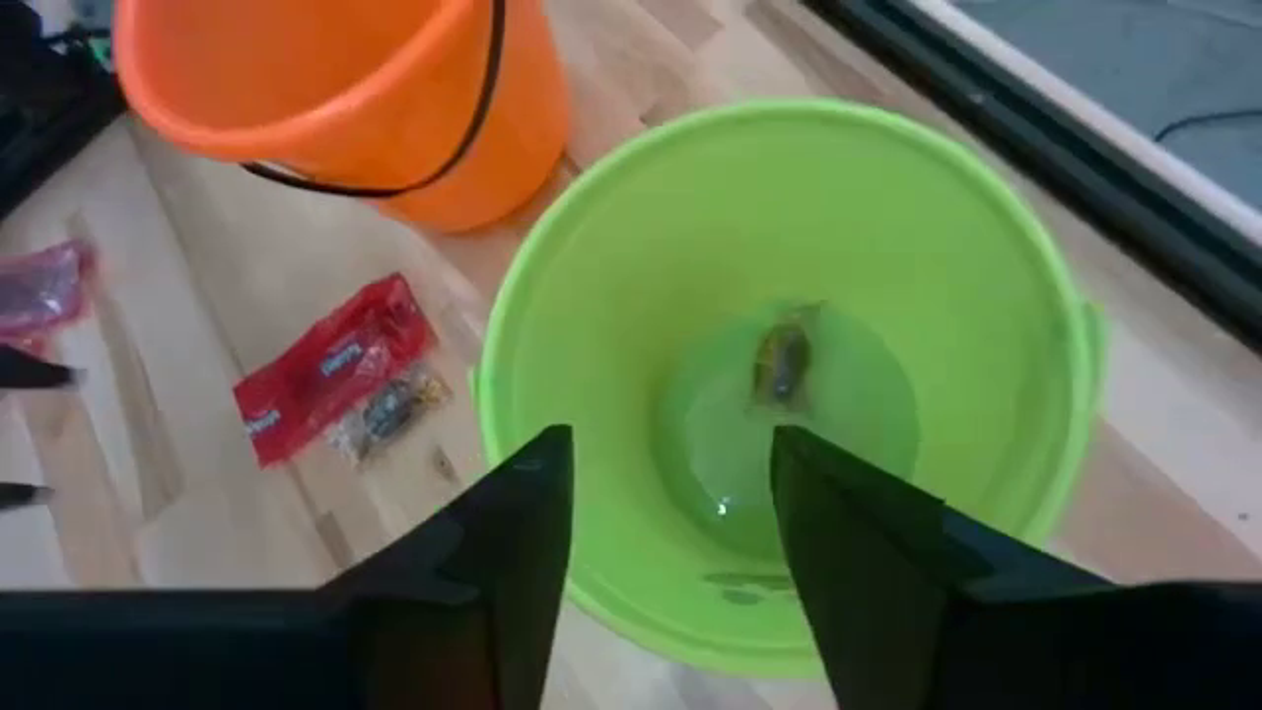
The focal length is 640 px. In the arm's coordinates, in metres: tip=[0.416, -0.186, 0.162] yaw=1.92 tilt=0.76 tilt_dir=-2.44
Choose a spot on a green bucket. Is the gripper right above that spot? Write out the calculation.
Green bucket: at (777, 204)
Where the gripper would land: (779, 533)
Offset right in the picture: about 0.014 m
Offset up in the picture: about 0.096 m
Picture right, in the arm's axes = (cos(yaw), sin(yaw)) = (cos(1.92), sin(1.92)) = (-0.342, 0.940)
Picture up, in the arm's axes = (-sin(yaw), cos(yaw)) = (-0.940, -0.342)
Move = offset right * picture right + offset up * picture up = 0.014 * (-0.342, 0.940) + 0.096 * (-0.940, -0.342) = (-0.095, -0.020) m
Goal = tip + move = (0.416, -0.186) + (-0.095, -0.020) = (0.321, -0.206) m
Length of the move = sqrt((-0.095)^2 + (-0.020)^2) = 0.097 m
Lined up (within 0.02 m)? 0.097 >= 0.02, so no
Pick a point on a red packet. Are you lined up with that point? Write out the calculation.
Red packet: at (369, 338)
Where the gripper would land: (779, 533)
Offset right in the picture: about -0.199 m
Offset up in the picture: about 0.099 m
Picture right, in the arm's axes = (cos(yaw), sin(yaw)) = (cos(1.92), sin(1.92)) = (-0.342, 0.940)
Picture up, in the arm's axes = (-sin(yaw), cos(yaw)) = (-0.940, -0.342)
Move = offset right * picture right + offset up * picture up = -0.199 * (-0.342, 0.940) + 0.099 * (-0.940, -0.342) = (-0.025, -0.221) m
Goal = tip + move = (0.416, -0.186) + (-0.025, -0.221) = (0.391, -0.407) m
Length of the move = sqrt((-0.025)^2 + (-0.221)^2) = 0.222 m
Lined up (within 0.02 m)? 0.222 >= 0.02, so no
